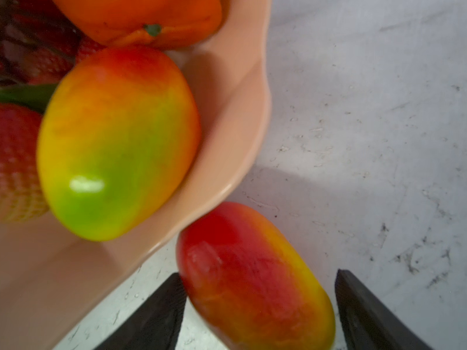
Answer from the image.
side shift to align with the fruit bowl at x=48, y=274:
Left by 3.3 inches
